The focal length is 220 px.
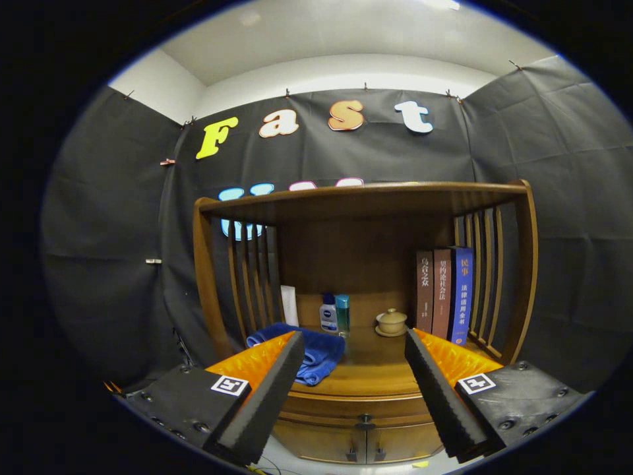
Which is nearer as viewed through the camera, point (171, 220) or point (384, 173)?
point (384, 173)

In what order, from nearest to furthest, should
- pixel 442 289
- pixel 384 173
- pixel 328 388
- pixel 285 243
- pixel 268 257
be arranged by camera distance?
pixel 328 388 → pixel 442 289 → pixel 268 257 → pixel 285 243 → pixel 384 173

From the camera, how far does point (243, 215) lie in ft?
1.417

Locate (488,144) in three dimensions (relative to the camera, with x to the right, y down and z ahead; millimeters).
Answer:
(911, -621, 803)

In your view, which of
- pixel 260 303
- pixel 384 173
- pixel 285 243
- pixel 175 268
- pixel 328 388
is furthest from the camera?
pixel 175 268

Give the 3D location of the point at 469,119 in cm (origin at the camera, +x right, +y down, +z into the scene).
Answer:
(90.7, -89.3, 89.9)

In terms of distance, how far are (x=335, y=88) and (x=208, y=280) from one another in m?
1.447

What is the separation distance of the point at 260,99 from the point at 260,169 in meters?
0.708

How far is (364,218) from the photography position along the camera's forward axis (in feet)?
1.986

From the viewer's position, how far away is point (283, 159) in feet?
3.463

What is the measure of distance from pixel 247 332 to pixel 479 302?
1.785 feet

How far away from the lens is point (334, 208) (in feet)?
1.367

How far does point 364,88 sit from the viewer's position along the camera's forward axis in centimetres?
103.2

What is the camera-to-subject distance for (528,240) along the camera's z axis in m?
0.219

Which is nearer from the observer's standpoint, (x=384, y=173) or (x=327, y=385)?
(x=327, y=385)

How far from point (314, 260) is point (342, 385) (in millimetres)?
421

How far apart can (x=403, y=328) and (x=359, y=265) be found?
244mm

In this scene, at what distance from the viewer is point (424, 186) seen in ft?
0.876

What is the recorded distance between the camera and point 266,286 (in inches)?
22.54

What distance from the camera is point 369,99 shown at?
1.024m

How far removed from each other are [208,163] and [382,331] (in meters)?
1.332

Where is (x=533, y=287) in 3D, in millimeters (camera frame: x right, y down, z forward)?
(333, 88, 199)

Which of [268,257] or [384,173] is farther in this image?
[384,173]
